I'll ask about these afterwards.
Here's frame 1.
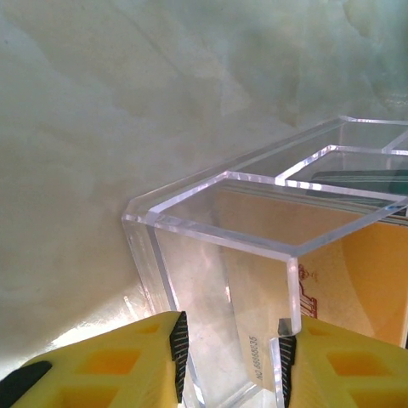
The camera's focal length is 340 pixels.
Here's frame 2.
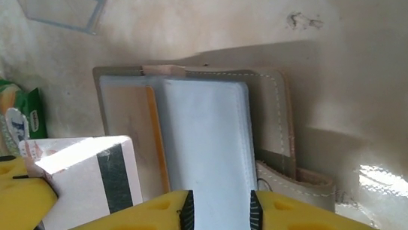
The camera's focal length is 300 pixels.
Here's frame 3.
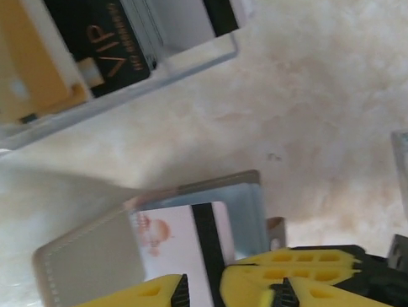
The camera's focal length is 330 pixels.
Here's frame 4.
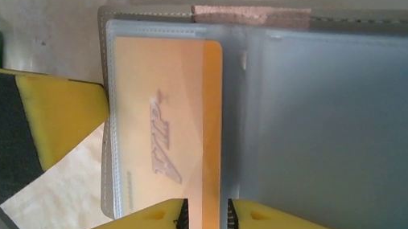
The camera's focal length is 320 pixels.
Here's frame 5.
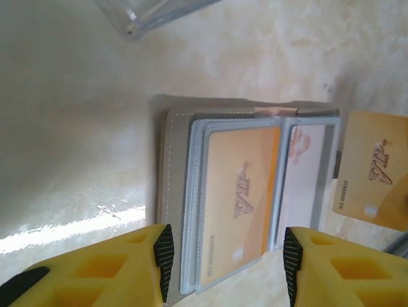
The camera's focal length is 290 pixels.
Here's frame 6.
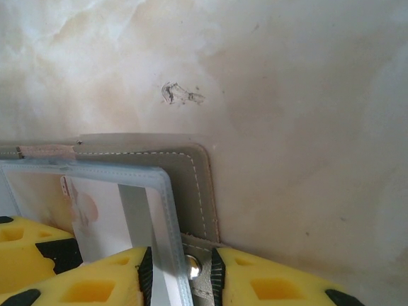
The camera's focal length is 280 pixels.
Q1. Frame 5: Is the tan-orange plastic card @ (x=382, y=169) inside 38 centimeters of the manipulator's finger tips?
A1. Yes

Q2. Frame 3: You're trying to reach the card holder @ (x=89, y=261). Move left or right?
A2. left

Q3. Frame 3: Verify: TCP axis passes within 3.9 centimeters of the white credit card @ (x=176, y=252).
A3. No

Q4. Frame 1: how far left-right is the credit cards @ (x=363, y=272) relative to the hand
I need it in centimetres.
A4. right by 3.2

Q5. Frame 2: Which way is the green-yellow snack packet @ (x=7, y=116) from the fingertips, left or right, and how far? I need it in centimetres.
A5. left by 23.1

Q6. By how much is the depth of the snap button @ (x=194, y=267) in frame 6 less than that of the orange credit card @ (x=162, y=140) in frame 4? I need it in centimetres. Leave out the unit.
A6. 2.2

